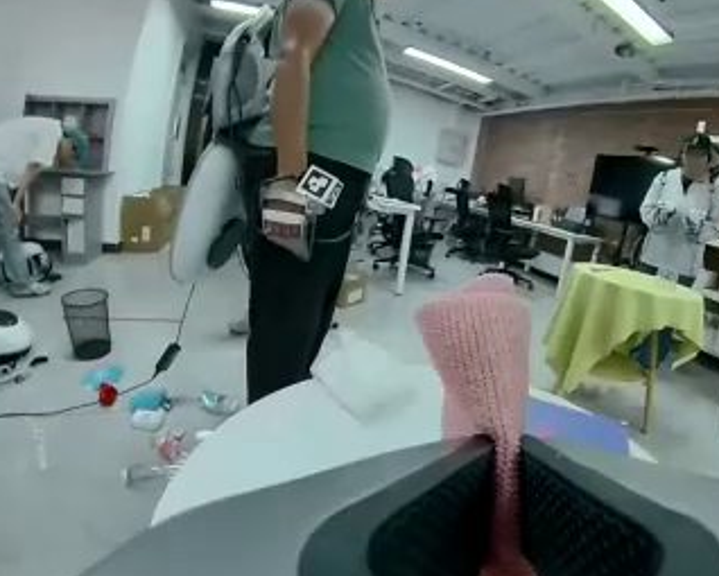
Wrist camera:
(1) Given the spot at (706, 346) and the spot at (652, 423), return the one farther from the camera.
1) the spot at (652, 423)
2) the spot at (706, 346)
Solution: 2
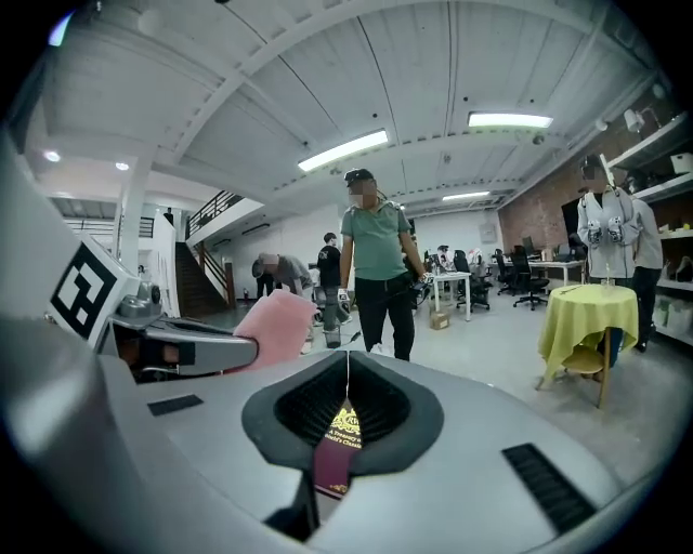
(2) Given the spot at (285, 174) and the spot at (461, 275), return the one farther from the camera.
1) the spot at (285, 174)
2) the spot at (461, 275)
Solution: 1
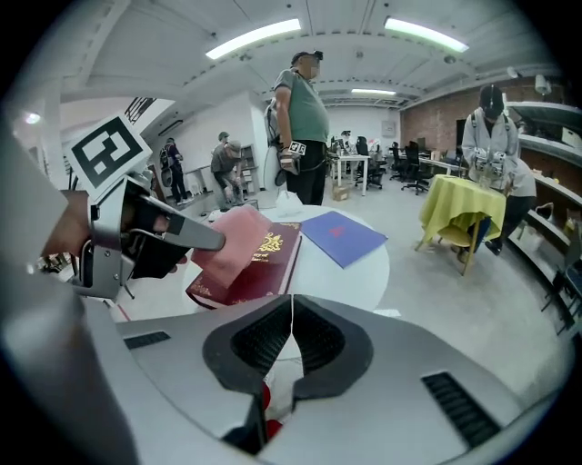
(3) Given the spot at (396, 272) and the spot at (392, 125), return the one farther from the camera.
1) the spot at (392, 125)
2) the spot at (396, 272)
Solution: 1
